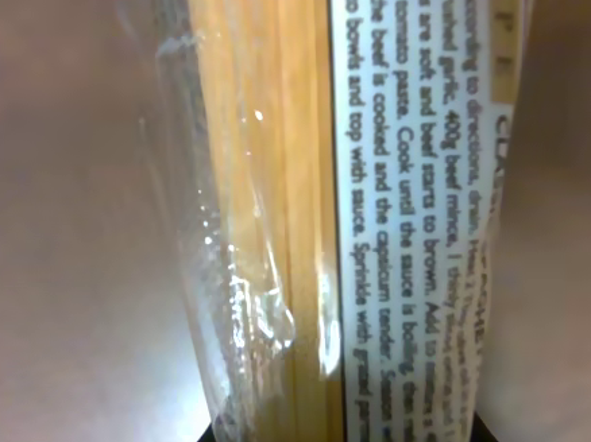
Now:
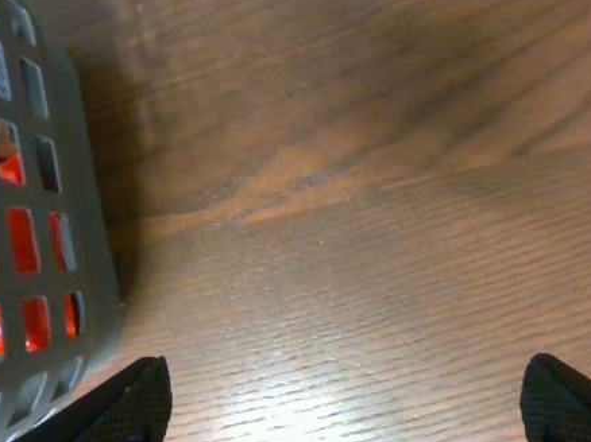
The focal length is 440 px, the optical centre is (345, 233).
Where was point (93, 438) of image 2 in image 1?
on the gripper
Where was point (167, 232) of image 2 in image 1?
out of view
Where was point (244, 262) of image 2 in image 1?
out of view
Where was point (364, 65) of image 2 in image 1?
out of view
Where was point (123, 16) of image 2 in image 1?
out of view
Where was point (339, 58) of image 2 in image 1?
out of view
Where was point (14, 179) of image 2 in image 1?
out of view
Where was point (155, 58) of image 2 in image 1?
out of view
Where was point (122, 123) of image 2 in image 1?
out of view
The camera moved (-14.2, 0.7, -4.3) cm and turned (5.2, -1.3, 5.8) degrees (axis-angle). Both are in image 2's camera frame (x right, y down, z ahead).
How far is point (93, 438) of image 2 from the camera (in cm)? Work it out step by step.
In image 1: it moves with the camera, so can't triangulate
Depth ≈ 7.5 cm
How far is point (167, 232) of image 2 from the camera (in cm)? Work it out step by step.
In image 1: out of view, so can't triangulate
Depth ≈ 24.0 cm
